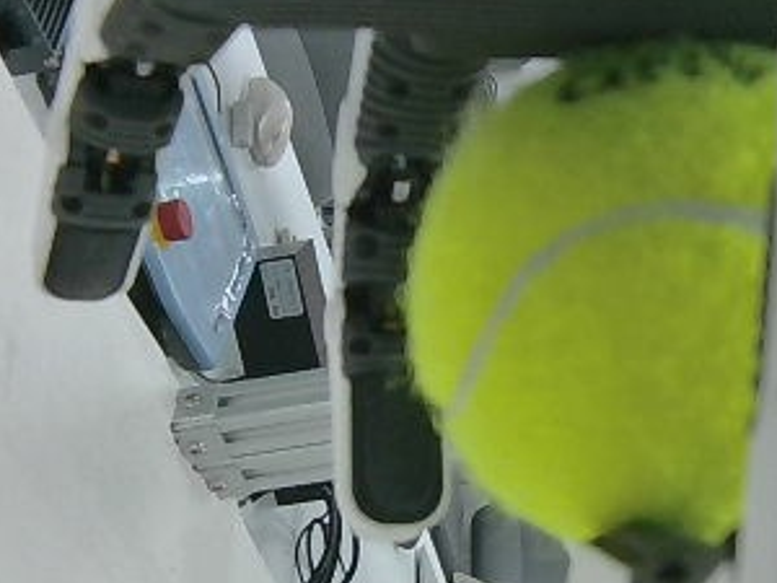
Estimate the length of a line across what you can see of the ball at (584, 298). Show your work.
Real size ~ 4.7 cm
Edges: (562, 537), (608, 46)
Size in pixels = sqrt((608 - 562)**2 + (537 - 46)**2) = 493 px
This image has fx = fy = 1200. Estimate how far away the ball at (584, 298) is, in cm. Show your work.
Distance from the camera = focal length * real size / size in pixels = 1200 * 4.7 / 493 = 11.4 cm
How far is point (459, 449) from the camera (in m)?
0.125
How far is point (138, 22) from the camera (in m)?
0.138
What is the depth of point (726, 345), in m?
0.110
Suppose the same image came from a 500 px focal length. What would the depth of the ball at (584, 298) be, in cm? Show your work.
Distance from the camera = focal length * real size / size in pixels = 500 * 4.7 / 493 = 4.8 cm
